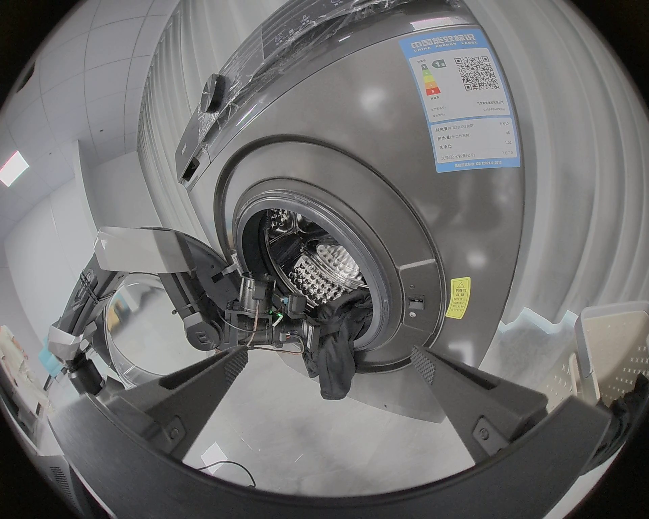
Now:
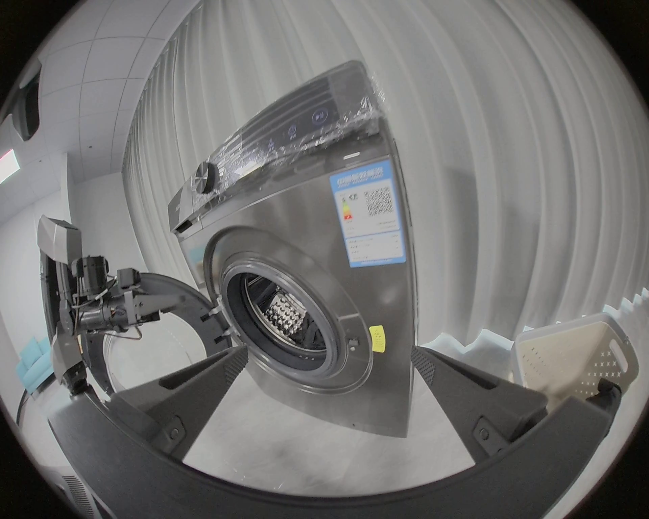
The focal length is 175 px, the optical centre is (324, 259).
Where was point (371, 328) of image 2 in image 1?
[453, 282]
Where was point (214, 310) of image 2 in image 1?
[228, 269]
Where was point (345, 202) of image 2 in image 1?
[427, 71]
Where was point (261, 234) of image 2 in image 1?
[286, 145]
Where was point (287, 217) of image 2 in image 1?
[329, 104]
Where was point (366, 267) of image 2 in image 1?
[462, 173]
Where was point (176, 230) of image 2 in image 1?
[184, 178]
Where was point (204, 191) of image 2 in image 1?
[210, 108]
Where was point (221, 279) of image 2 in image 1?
[235, 227]
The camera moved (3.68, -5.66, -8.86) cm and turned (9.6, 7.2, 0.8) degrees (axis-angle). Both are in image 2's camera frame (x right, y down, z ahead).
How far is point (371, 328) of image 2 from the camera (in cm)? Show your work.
Same point in image 1: (453, 282)
Lens distortion: too large to triangulate
Estimated depth ~ 24.6 cm
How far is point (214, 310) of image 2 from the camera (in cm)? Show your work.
Same point in image 1: (228, 269)
Lens distortion: too large to triangulate
Estimated depth ~ 43.8 cm
